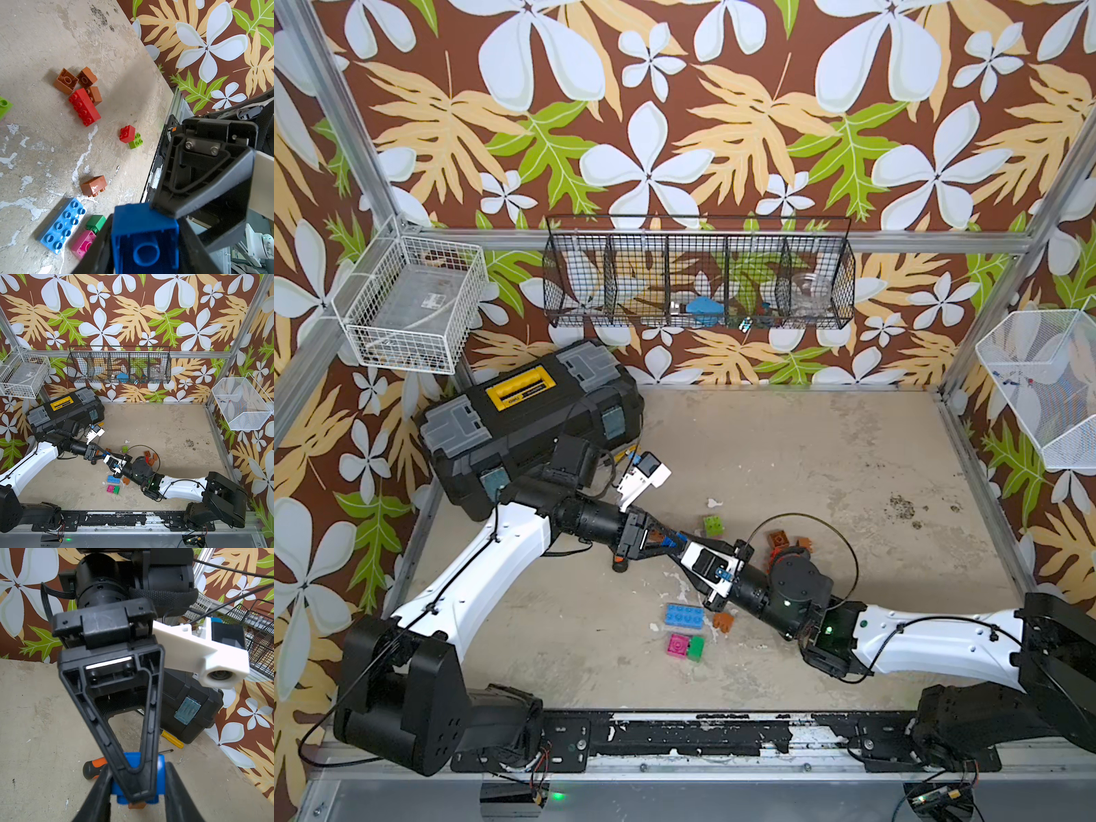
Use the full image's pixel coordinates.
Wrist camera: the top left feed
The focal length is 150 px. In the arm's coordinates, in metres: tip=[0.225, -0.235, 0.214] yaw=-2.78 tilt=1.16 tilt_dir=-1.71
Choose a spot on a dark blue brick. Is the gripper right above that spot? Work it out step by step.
Dark blue brick: pixel (145, 237)
Spot straight below the gripper: (41, 219)
Error right in the picture ≈ -0.014 m (measured in the arm's xy plane; from this camera angle, the point appears right of the landing spot)
Error up in the picture ≈ -0.006 m
Picture right, in the arm's axes = (cos(yaw), sin(yaw)) = (cos(-2.78), sin(-2.78)) = (-0.935, -0.354)
Picture up, in the arm's axes = (-sin(yaw), cos(yaw)) = (0.354, -0.935)
Move = error right * picture right + error up * picture up = -0.014 * (-0.935, -0.354) + (-0.006) * (0.354, -0.935) = (0.011, 0.011) m
New position = tip + move = (0.225, -0.235) + (0.011, 0.011) = (0.236, -0.224) m
Length of the move = sqrt(0.011^2 + 0.011^2) = 0.016 m
Lined up (within 0.02 m)? 0.016 < 0.02, so yes
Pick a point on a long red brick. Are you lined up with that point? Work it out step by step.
Long red brick: pixel (84, 110)
Spot straight below the gripper: (41, 219)
Error right in the picture ≈ 0.019 m
Error up in the picture ≈ 0.172 m
Picture right, in the arm's axes = (cos(yaw), sin(yaw)) = (cos(-2.78), sin(-2.78)) = (-0.935, -0.354)
Picture up, in the arm's axes = (-sin(yaw), cos(yaw)) = (0.354, -0.935)
Move = error right * picture right + error up * picture up = 0.019 * (-0.935, -0.354) + 0.172 * (0.354, -0.935) = (0.043, -0.168) m
New position = tip + move = (0.225, -0.235) + (0.043, -0.168) = (0.268, -0.403) m
Length of the move = sqrt(0.043^2 + (-0.168)^2) = 0.173 m
Lined up (within 0.02 m)? 0.173 >= 0.02, so no
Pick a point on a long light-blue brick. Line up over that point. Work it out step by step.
Long light-blue brick: pixel (62, 226)
Spot straight below the gripper: (41, 219)
Error right in the picture ≈ 0.023 m
Error up in the picture ≈ -0.008 m
Picture right, in the arm's axes = (cos(yaw), sin(yaw)) = (cos(-2.78), sin(-2.78)) = (-0.935, -0.354)
Picture up, in the arm's axes = (-sin(yaw), cos(yaw)) = (0.354, -0.935)
Move = error right * picture right + error up * picture up = 0.023 * (-0.935, -0.354) + (-0.008) * (0.354, -0.935) = (-0.024, -0.001) m
New position = tip + move = (0.225, -0.235) + (-0.024, -0.001) = (0.201, -0.236) m
Length of the move = sqrt((-0.024)^2 + (-0.001)^2) = 0.024 m
Lined up already (within 0.02 m)? 0.024 >= 0.02, so no
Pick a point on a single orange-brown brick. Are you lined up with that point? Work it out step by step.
Single orange-brown brick: pixel (94, 186)
Spot straight below the gripper: (41, 219)
Error right in the picture ≈ 0.059 m
Error up in the picture ≈ 0.046 m
Picture right, in the arm's axes = (cos(yaw), sin(yaw)) = (cos(-2.78), sin(-2.78)) = (-0.935, -0.354)
Picture up, in the arm's axes = (-sin(yaw), cos(yaw)) = (0.354, -0.935)
Move = error right * picture right + error up * picture up = 0.059 * (-0.935, -0.354) + 0.046 * (0.354, -0.935) = (-0.039, -0.064) m
New position = tip + move = (0.225, -0.235) + (-0.039, -0.064) = (0.186, -0.299) m
Length of the move = sqrt((-0.039)^2 + (-0.064)^2) = 0.075 m
Lined up (within 0.02 m)? 0.075 >= 0.02, so no
